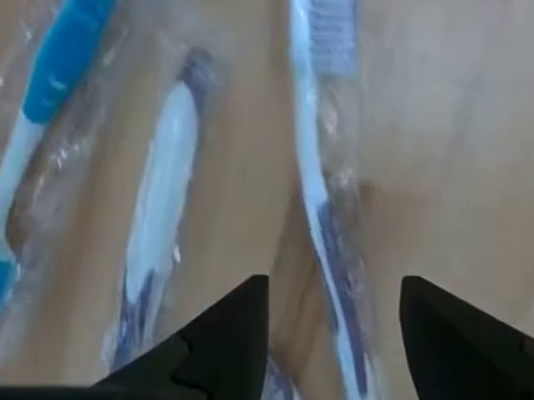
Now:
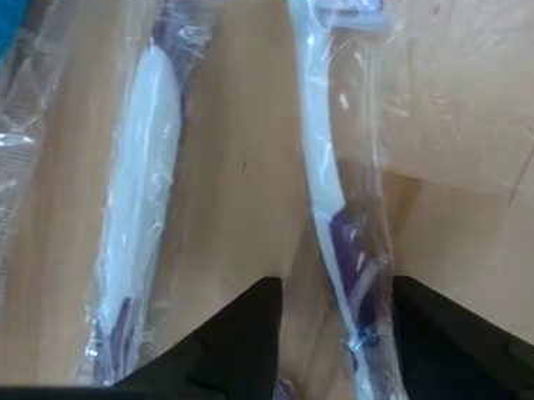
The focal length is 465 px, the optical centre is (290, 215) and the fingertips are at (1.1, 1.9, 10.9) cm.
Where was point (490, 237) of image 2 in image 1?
[424, 230]
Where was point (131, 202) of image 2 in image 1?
[160, 195]
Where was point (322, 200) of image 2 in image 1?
[312, 196]
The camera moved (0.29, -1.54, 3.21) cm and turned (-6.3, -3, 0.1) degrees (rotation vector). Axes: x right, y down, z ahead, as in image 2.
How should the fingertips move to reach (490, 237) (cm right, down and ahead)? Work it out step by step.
Match in image 1: (424, 230)
Lens distortion: small
Without the rotation = (424, 230) rotated by (6.3, 3, -0.1) degrees = (451, 178)
Disparity in y = 178 - 237 = -59 px
Pixels from centre = 178 - 215 = -37 px
Depth = (focal length · move down - pixels from centre · move ahead) / disparity = (465 · (-1.54) - (-37) · 3.21) / (-59) = (-716.1 - (-118.77)) / (-59) = -597.33 / (-59) = 10.1 cm
Right of the camera = (x - centre x) · depth / focal length = (490 - 290) · 10.1 / 465 = 4.3 cm
Down from the camera = (y - centre y) · depth / focal length = (237 - 215) · 10.1 / 465 = 0.5 cm
Offset = (right, down, depth) - fingertips = (4.3, 0.5, 10.1) - (1.1, 1.9, 10.9) = (3.2, -1.4, -0.8) cm
Between the fingers? maybe
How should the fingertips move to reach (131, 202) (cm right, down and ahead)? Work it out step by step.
Match in image 1: (160, 195)
Lens distortion: small
Without the rotation = (160, 195) rotated by (6.3, 3, -0.1) degrees = (185, 144)
Disparity in y = 144 - 202 = -58 px
Pixels from centre = 144 - 215 = -71 px
Depth = (focal length · move down - pixels from centre · move ahead) / disparity = (465 · (-1.54) - (-71) · 3.21) / (-58) = (-716.1 - (-227.91)) / (-58) = -488.19 / (-58) = 8.4 cm
Right of the camera = (x - centre x) · depth / focal length = (131 - 290) · 8.4 / 465 = -2.9 cm
Down from the camera = (y - centre y) · depth / focal length = (202 - 215) · 8.4 / 465 = -0.2 cm
Offset = (right, down, depth) - fingertips = (-2.9, -0.2, 8.4) - (1.1, 1.9, 10.9) = (-4.0, -2.1, -2.5) cm
Between the fingers? no
